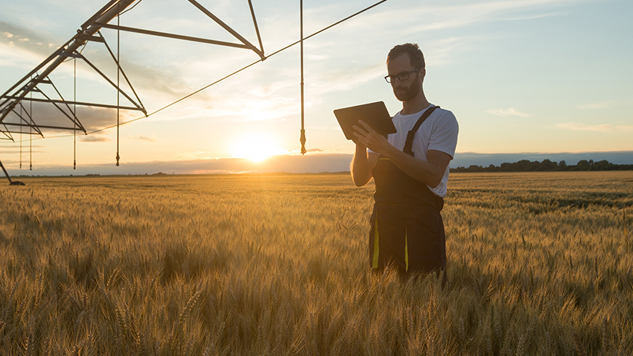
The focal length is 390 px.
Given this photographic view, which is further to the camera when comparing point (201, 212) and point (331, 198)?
point (331, 198)

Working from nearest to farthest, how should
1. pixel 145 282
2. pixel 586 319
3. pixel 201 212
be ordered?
pixel 586 319
pixel 145 282
pixel 201 212

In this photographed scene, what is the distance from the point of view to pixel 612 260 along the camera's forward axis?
422 cm

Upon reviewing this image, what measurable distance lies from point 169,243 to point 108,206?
710 centimetres

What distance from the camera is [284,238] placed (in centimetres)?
507

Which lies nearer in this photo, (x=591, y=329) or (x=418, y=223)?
(x=591, y=329)

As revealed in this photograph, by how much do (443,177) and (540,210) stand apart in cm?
1150

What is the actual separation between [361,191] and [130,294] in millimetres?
21989

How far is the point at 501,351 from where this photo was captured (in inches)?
78.1

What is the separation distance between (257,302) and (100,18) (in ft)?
27.1

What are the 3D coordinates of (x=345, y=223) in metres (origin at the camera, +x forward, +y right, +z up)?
(7.47, 0.54, -0.85)

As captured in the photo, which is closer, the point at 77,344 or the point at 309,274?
the point at 77,344

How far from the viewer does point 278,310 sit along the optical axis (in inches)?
87.6

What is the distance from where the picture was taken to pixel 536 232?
6963mm

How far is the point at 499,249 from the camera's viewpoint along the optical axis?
16.7 ft

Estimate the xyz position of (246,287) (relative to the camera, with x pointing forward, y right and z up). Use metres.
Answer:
(2.65, -0.48, -0.73)

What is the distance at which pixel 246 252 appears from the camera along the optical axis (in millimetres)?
4089

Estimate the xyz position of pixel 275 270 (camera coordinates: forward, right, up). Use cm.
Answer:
(301, -32, -70)

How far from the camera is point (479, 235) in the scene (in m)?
6.29

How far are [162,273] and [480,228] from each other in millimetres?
5581

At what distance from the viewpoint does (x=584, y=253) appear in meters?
4.74

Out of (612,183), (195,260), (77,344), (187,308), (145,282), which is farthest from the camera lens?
(612,183)

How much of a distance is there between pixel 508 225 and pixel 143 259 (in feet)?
23.5
